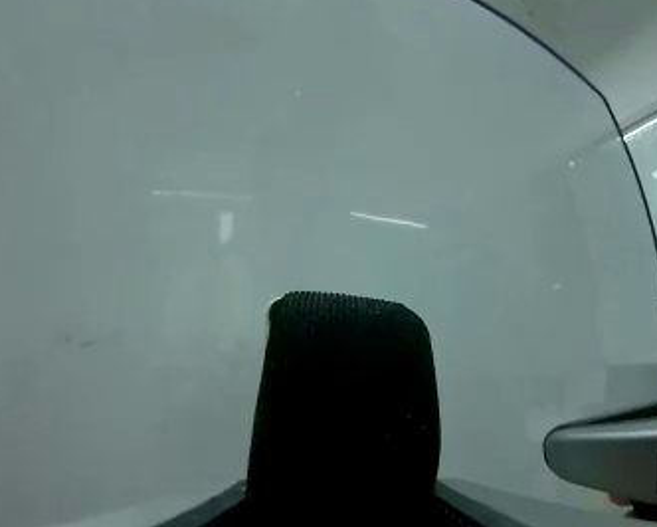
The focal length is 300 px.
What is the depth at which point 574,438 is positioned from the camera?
0.319 feet

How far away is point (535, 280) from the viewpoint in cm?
22.1

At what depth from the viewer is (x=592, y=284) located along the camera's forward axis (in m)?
0.26

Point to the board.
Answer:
(196,189)

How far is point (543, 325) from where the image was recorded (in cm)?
21.0

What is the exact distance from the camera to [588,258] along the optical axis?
10.53 inches

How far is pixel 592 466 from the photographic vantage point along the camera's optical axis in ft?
0.28

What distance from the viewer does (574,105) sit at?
15.57 inches

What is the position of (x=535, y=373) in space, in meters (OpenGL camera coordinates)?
(0.163, -0.078, -0.193)

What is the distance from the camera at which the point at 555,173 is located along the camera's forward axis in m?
0.29

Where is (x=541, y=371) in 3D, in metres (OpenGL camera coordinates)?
(0.171, -0.078, -0.196)

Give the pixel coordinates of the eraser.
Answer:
(341, 468)
